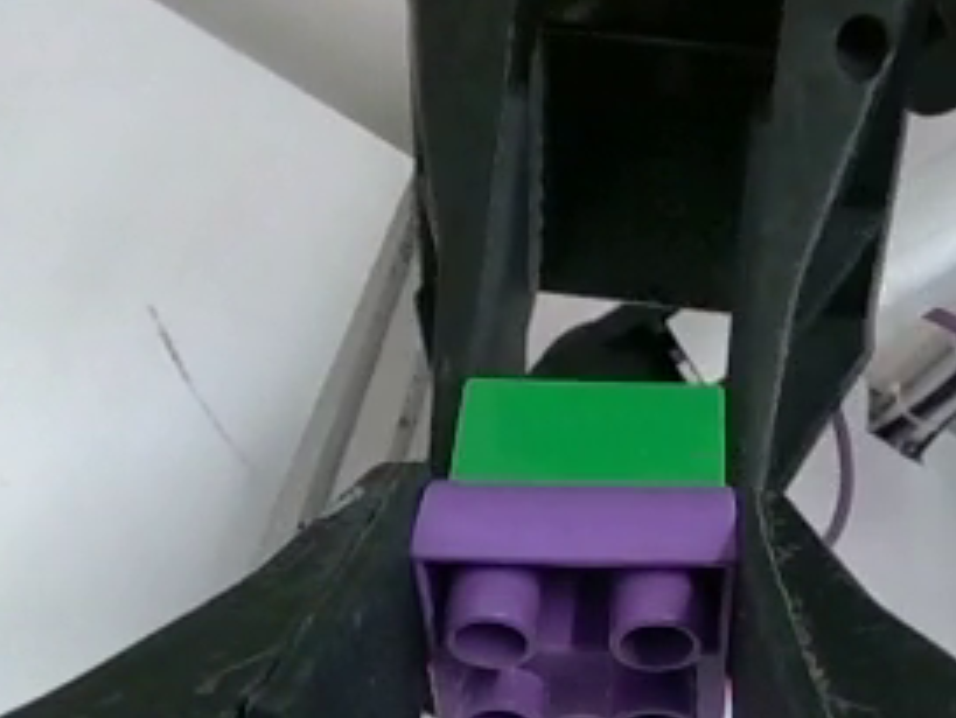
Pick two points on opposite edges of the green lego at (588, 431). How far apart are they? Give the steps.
Real size ≈ 3.0 cm
Edges: (457, 429), (723, 435)
Size in pixels = sqrt((723 - 457)^2 + (435 - 429)^2) = 266 px
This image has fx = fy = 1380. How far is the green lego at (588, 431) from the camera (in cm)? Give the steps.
Depth = focal length * real size / size in pixels = 1380 * 3.0 / 266 = 15.6 cm
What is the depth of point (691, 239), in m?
0.237
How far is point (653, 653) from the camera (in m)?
0.138
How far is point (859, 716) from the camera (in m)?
0.083
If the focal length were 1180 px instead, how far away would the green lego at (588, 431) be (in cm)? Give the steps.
Depth = focal length * real size / size in pixels = 1180 * 3.0 / 266 = 13.3 cm
